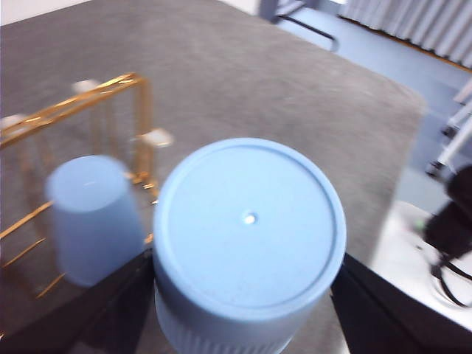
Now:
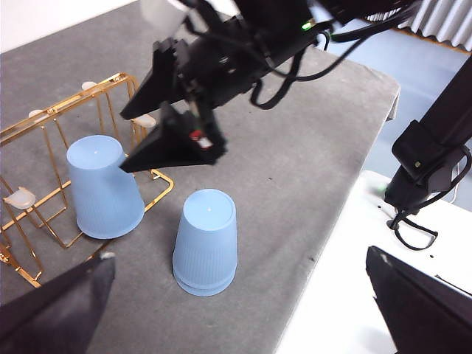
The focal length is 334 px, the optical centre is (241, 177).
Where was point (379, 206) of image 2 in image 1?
[418, 247]
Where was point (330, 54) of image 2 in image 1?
[349, 62]
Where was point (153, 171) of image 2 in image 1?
[155, 192]
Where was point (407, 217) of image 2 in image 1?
[452, 262]
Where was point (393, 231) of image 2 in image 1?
[438, 280]
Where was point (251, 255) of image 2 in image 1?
hidden
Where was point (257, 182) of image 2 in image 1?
hidden
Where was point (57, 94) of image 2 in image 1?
[41, 87]
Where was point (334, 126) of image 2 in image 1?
[361, 146]
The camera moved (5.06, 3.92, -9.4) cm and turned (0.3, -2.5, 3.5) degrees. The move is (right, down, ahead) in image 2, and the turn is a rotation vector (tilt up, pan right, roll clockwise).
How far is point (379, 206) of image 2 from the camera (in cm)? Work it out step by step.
In image 1: (418, 247)
Lens distortion: small
Without the rotation = (418, 247) rotated by (-0.3, 2.5, -3.5) degrees = (441, 239)
Shift in x = 441 - 379 = 62 px
Pixels from centre = 441 - 241 = 200 px
Depth = (focal length * move right - pixels from centre * move ahead) / shift = (334 * 5.06 - 200 * (-9.4)) / 62 = (1690.04 - (-1880)) / 62 = 3570.04 / 62 = 57.6 cm
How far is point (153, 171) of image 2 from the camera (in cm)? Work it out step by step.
In image 1: (155, 192)
Lens distortion: small
Without the rotation = (155, 192) rotated by (-0.3, 2.5, -3.5) degrees = (171, 198)
Shift in y = 198 - 171 = 27 px
Pixels from centre = 198 - 177 = 21 px
Depth = (focal length * move down - pixels from centre * move ahead) / shift = (334 * 3.92 - 21 * (-9.4)) / 27 = (1309.28 - (-197.4)) / 27 = 1506.68 / 27 = 55.8 cm
